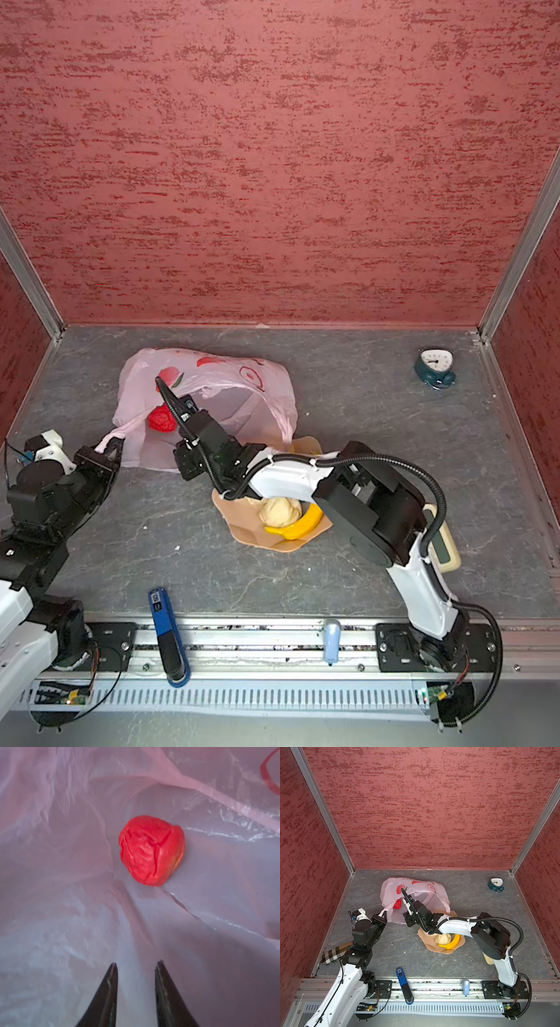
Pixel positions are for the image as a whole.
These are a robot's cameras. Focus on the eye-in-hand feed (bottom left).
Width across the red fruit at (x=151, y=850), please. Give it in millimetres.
72 millimetres
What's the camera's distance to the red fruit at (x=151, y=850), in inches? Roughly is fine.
6 inches
